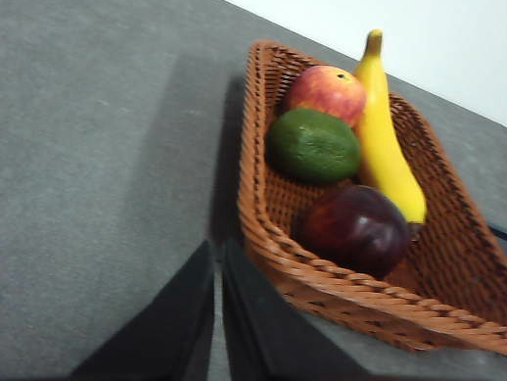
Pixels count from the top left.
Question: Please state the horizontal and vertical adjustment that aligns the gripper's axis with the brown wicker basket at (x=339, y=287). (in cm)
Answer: 5.8 to the right and 7.1 down

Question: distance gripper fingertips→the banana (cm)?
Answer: 30.3

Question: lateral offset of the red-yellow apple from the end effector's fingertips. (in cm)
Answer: 9.2 to the right

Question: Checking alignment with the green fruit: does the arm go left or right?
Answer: right

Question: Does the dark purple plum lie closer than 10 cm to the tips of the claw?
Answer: No

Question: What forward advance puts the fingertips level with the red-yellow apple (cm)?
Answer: 27.1

